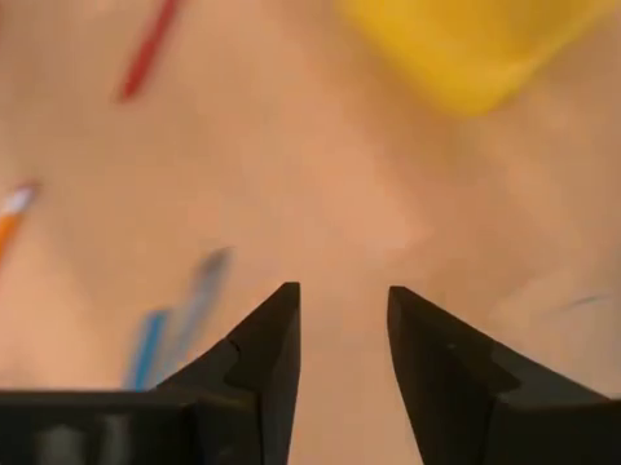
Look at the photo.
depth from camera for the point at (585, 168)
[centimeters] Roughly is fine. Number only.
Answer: 21
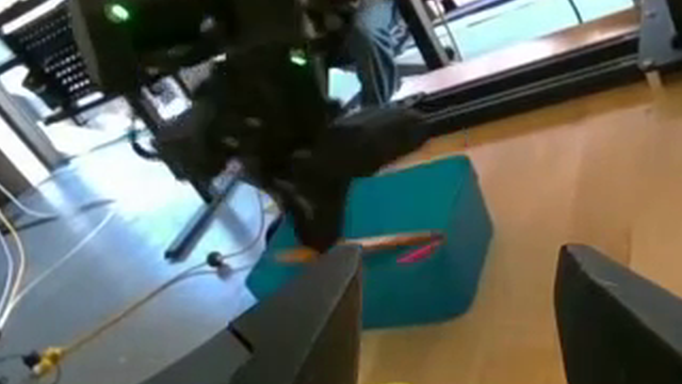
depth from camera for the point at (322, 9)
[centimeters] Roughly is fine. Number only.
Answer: 211
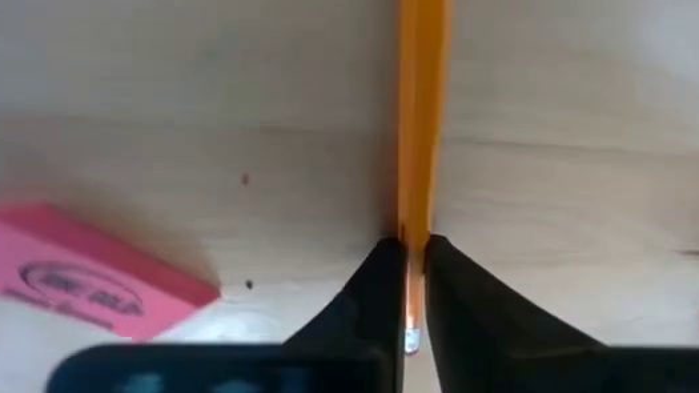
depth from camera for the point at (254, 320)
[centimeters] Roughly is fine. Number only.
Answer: 13
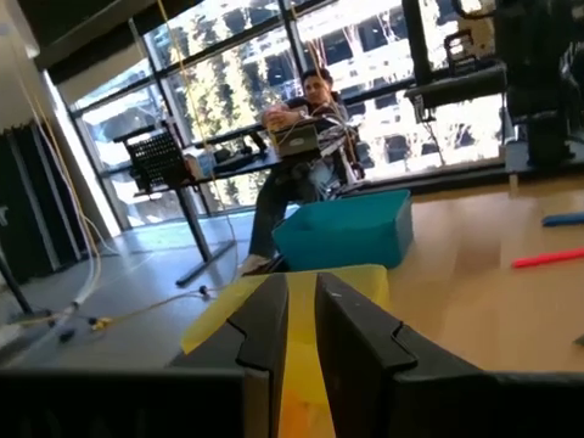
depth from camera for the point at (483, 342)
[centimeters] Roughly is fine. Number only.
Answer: 36
